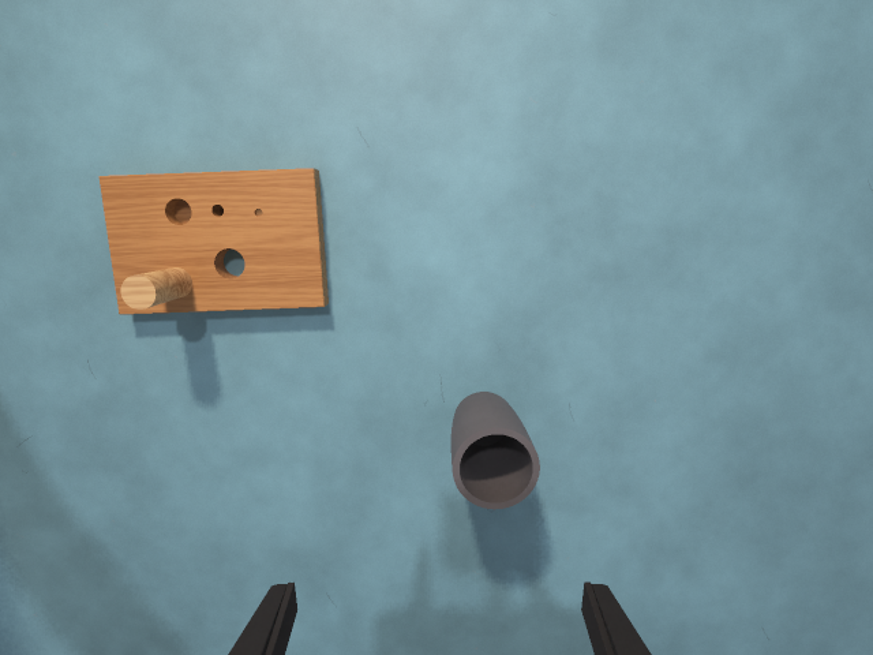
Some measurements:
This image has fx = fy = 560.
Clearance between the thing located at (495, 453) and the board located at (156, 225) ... 112 mm
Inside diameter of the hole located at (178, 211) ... 17 mm
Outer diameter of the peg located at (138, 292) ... 19 mm
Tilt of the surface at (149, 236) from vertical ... 90 deg
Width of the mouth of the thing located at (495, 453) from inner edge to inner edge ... 42 mm
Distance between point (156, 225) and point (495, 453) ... 267 mm
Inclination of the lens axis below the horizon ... 79 deg
